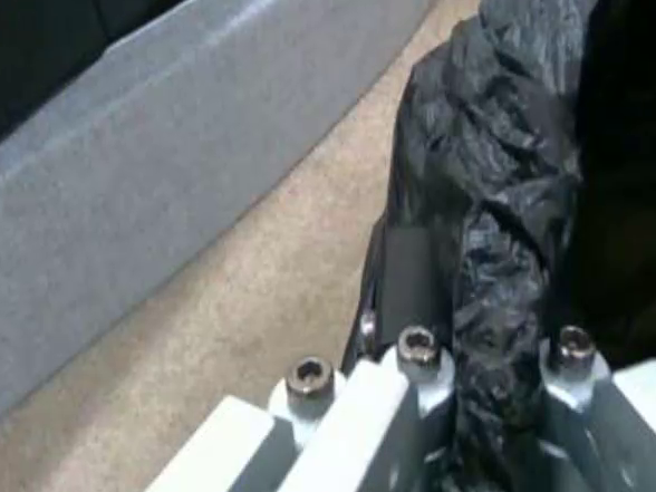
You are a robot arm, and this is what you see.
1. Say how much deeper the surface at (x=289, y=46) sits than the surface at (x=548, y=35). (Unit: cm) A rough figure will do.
About 43 centimeters.
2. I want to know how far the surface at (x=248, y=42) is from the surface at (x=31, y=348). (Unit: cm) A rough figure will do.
About 27 centimeters.
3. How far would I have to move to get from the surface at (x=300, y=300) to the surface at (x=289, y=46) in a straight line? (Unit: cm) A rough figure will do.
About 19 centimeters.
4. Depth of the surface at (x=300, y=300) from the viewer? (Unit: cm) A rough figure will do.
About 55 centimeters.
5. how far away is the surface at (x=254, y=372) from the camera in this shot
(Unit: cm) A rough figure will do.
About 52 centimeters.
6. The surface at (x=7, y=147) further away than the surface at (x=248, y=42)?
No.
